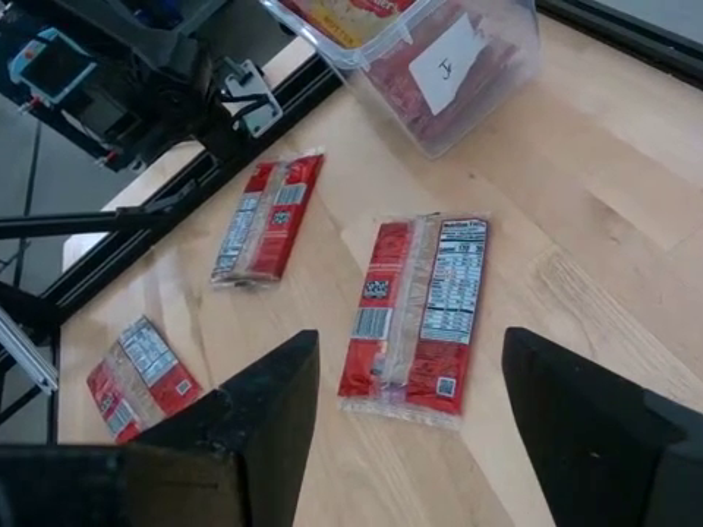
Query: what is the distance from camera to the surface at (84, 325) minus the distance to the surface at (697, 379)
a: 378 mm b: 218 mm c: 654 mm
Result: a
Query: what is the distance from camera to the surface at (126, 256) minus the distance to the surface at (279, 325)
a: 189 mm b: 112 mm
Result: a
